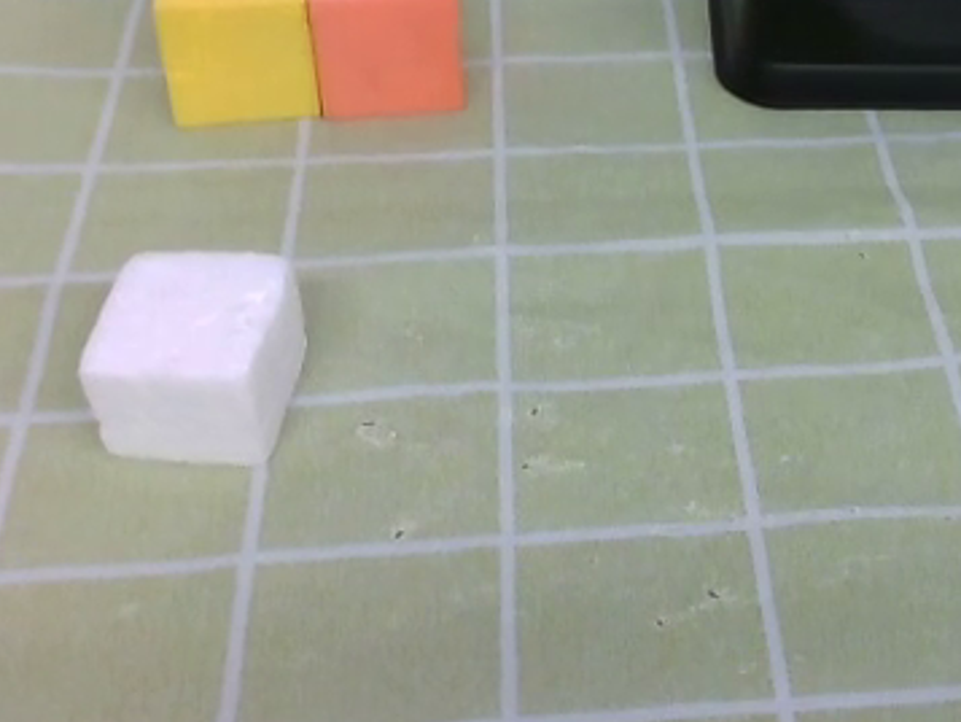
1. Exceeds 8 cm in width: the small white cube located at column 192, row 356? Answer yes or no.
No
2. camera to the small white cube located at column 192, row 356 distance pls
319 mm
